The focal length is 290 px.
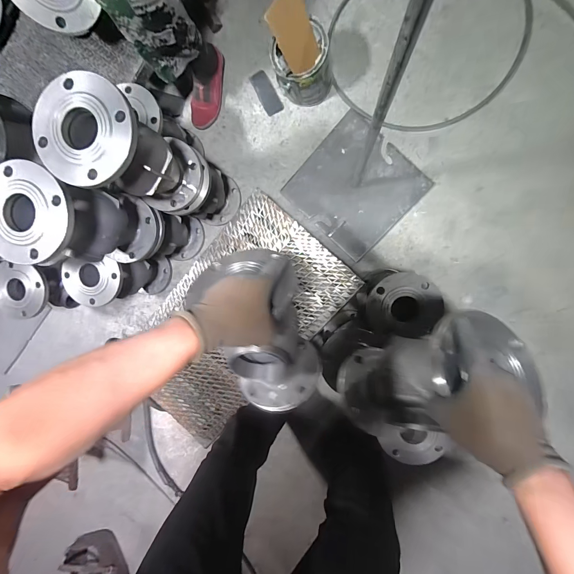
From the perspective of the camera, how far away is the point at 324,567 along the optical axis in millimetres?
524

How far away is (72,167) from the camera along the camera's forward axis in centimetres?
50.7

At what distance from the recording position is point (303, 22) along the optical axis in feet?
2.46

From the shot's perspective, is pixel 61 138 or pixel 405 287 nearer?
pixel 61 138

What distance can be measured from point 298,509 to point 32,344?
1.26 metres

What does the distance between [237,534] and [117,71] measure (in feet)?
3.90

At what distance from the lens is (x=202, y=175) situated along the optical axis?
28.55 inches

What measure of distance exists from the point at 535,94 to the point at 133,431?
176.5 centimetres

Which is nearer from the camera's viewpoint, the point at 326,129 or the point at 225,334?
the point at 225,334

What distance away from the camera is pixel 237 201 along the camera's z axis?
3.284 feet

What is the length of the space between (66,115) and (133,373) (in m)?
0.47

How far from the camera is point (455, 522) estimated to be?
1.04m

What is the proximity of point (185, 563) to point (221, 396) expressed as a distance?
0.45m

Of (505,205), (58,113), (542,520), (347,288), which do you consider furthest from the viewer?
(505,205)

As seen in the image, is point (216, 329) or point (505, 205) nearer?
point (216, 329)

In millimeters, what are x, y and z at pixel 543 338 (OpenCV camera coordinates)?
(837, 167, 951)

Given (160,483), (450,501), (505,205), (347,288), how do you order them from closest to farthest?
(347,288) → (505,205) → (450,501) → (160,483)

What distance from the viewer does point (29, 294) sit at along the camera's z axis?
2.786 feet

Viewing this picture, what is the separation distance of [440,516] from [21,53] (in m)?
2.07

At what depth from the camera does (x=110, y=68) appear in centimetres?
84.6

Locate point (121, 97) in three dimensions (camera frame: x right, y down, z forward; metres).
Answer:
(-0.263, -0.301, 0.464)

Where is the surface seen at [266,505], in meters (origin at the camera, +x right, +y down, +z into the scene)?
(-0.073, 0.788, 1.055)

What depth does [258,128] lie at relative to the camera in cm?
98.4
